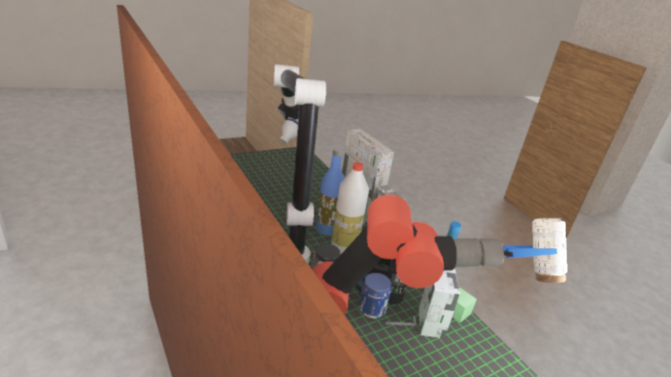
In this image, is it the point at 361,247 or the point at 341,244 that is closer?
the point at 361,247

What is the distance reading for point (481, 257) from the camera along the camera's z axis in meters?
0.887

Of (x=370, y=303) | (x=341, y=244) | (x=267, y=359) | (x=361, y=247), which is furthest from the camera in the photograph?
(x=341, y=244)

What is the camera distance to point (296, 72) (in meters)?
1.362

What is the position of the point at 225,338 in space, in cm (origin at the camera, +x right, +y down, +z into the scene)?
(-19.9, 27.6, 84.3)

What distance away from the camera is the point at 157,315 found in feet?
6.204

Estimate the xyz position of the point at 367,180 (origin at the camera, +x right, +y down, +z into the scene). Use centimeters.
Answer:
(11.0, -2.6, 151.4)

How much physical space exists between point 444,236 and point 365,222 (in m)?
0.674

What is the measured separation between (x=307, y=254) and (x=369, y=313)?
27.4 cm

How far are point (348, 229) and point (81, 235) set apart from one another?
173.3cm

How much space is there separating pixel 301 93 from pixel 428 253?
1.729 ft

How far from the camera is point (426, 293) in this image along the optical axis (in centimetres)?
118.3

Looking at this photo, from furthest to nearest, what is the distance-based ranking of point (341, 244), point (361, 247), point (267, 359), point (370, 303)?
point (341, 244) > point (370, 303) > point (361, 247) > point (267, 359)

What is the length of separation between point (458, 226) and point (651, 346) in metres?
1.743

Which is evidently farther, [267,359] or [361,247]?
[361,247]

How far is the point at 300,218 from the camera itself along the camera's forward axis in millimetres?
1268

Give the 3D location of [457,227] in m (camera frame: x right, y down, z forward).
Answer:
(0.341, 0.108, 1.223)

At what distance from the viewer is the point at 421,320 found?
119.1 centimetres

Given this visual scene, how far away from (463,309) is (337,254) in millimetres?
380

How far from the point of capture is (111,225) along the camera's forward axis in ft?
8.339

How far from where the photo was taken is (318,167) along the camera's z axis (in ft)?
6.307

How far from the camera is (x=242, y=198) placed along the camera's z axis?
61.8 cm

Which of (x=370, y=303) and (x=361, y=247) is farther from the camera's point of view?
(x=370, y=303)
